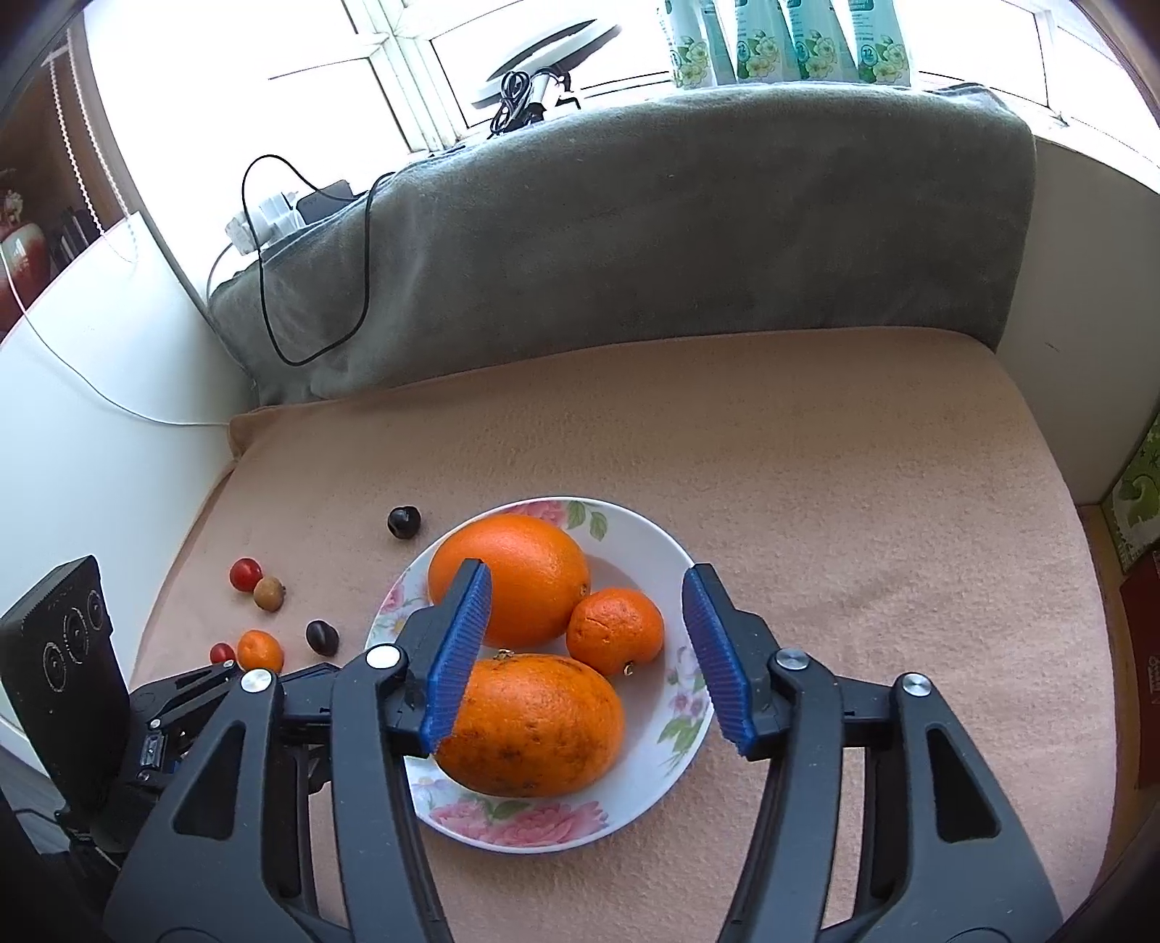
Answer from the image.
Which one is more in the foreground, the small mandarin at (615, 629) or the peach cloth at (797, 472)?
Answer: the small mandarin
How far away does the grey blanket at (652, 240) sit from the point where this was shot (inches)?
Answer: 10.5 in
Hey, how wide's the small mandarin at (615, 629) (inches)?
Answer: 1.6 in
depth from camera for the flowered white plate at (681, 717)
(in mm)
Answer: 150 mm
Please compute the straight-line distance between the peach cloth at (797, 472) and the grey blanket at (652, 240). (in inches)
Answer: 6.8 in
